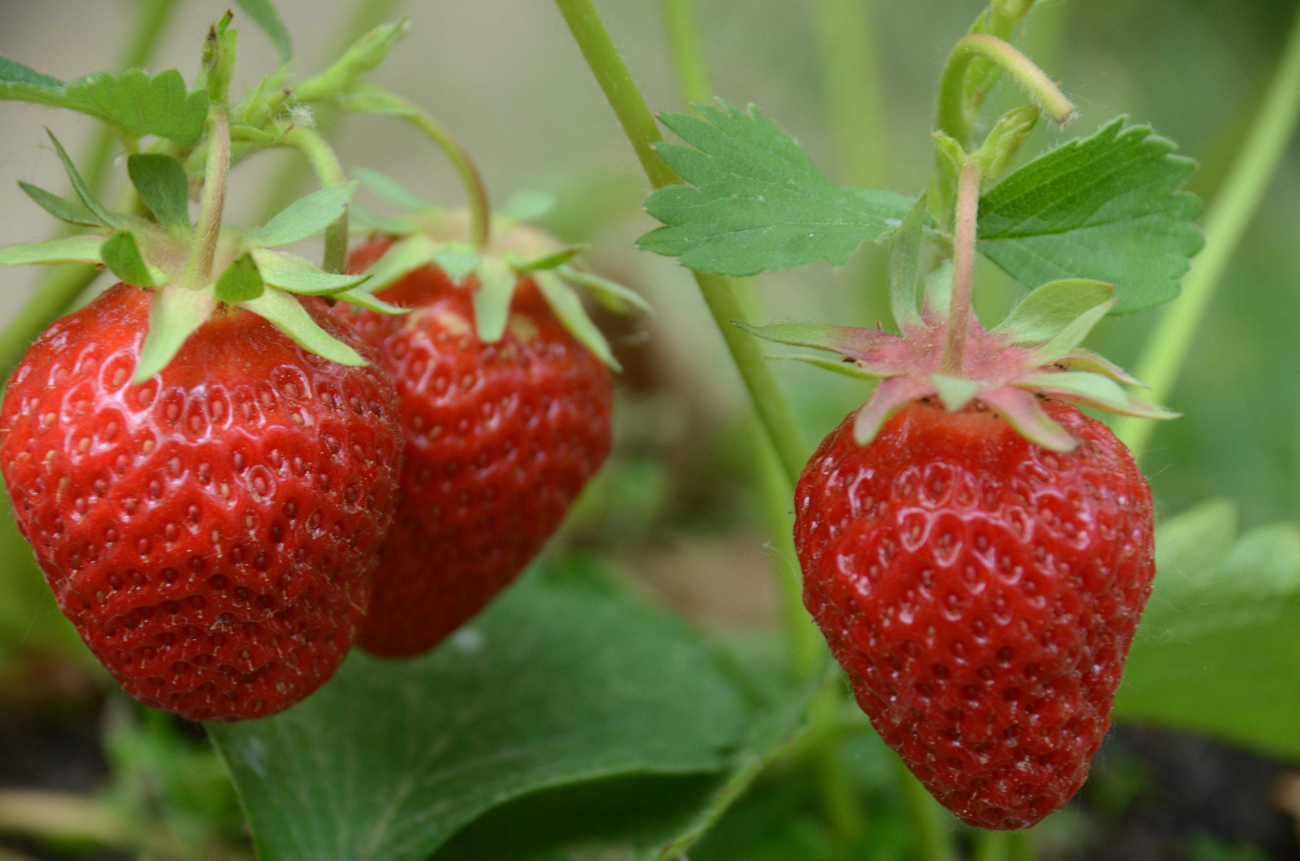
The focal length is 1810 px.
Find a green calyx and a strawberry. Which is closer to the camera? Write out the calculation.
Green calyx: pixel (492, 262), depth ≈ 18.7 cm
Strawberry: pixel (978, 535), depth ≈ 14.5 cm
Compare the depths: 14.5 < 18.7
Closer to the camera: strawberry
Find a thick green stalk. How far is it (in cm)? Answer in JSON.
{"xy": [326, 181], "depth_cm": 16.1}
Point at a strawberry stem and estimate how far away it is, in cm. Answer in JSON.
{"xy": [962, 268], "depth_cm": 14.5}
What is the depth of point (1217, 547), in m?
0.214
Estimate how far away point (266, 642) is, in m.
0.158
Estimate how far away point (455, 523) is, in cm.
18.3
